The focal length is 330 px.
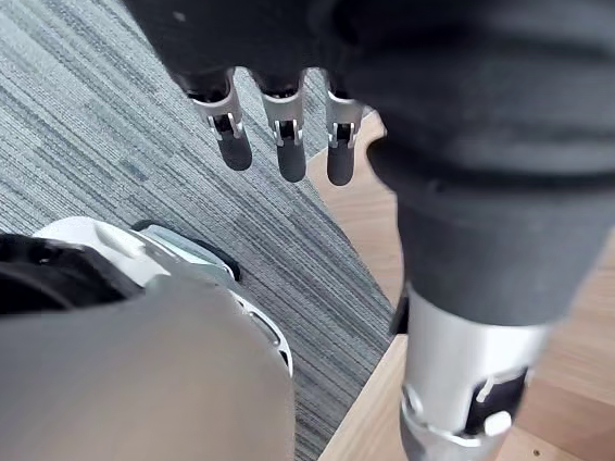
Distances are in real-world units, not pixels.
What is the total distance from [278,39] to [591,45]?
48mm

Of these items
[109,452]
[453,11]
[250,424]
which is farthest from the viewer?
[250,424]

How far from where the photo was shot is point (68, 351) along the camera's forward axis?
10.0 centimetres

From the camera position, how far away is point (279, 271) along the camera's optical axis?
25.79 inches

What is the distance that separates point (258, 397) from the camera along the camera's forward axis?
150 millimetres

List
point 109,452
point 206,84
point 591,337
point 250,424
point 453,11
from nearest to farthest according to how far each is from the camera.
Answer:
1. point 453,11
2. point 109,452
3. point 206,84
4. point 250,424
5. point 591,337

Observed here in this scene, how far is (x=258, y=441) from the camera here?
135mm

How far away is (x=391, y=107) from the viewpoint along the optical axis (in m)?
0.050

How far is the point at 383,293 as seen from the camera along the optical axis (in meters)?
0.729

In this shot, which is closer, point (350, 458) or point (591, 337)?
point (591, 337)

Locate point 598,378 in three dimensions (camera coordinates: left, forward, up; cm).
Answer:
(-32.7, 34.8, -16.7)

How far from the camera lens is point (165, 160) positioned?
597 millimetres

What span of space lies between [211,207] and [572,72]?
61.8 cm

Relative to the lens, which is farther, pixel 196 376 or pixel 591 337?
pixel 591 337

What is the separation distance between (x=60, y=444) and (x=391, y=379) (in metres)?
0.691

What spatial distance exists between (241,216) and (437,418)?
0.590 m

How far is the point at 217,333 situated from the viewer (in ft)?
0.509

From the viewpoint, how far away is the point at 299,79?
120 mm

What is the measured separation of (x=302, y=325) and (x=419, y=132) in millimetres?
651

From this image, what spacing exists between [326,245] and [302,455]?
0.421 metres

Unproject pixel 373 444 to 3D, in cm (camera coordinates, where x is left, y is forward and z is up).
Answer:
(-13.4, 65.1, -42.9)

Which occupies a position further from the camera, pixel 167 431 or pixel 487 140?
pixel 167 431

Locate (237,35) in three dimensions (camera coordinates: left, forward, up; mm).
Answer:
(13, 64, 36)
